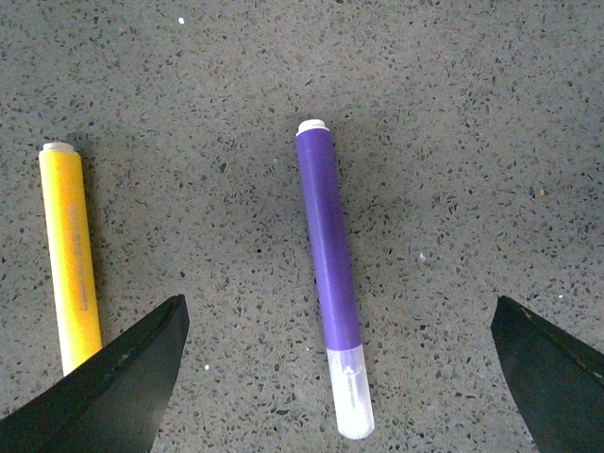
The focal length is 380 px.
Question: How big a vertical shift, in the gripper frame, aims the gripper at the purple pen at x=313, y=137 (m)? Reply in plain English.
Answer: Offset is 0.025 metres up.

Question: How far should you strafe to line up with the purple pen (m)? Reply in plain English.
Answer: Best guess: 0.004 metres to the left.

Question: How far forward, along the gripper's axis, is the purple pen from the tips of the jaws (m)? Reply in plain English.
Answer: About 0.079 metres along the axis.

